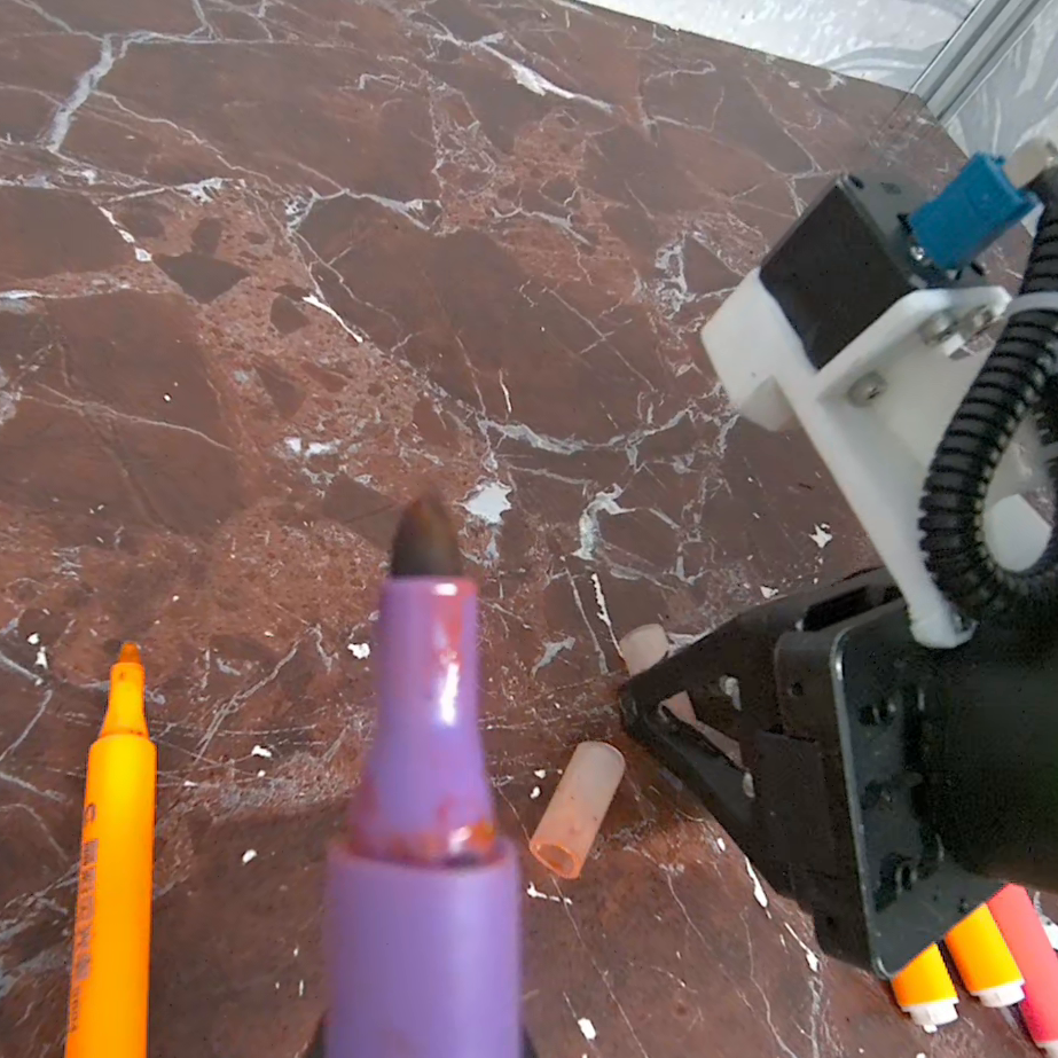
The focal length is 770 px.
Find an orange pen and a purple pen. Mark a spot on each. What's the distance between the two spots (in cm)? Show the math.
Orange pen: at (104, 1041), depth ≈ 15.6 cm
Purple pen: at (425, 879), depth ≈ 5.5 cm
Gap across the image ≈ 9.0 cm
Depth gap = 15.6 - 5.5 = 10.1 cm
Total distance = √(gap across the image² + depth gap²) = √(9.0² + 10.1²) = 13.5 cm
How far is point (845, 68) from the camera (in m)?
0.667
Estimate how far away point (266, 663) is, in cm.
22.0
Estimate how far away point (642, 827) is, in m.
0.236
